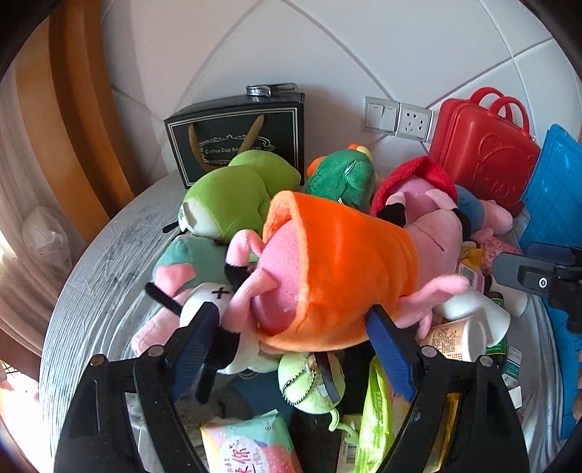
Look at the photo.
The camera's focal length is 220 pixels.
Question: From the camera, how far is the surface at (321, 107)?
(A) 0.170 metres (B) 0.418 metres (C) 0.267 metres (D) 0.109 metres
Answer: B

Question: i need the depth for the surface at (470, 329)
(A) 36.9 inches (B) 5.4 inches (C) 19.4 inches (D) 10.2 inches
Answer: B

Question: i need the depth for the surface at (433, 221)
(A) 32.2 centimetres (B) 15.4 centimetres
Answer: B

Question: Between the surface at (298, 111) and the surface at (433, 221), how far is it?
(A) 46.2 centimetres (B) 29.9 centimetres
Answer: B

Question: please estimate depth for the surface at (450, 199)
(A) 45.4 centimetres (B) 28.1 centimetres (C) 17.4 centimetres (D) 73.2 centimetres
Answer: C

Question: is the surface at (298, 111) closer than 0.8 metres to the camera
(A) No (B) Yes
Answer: B

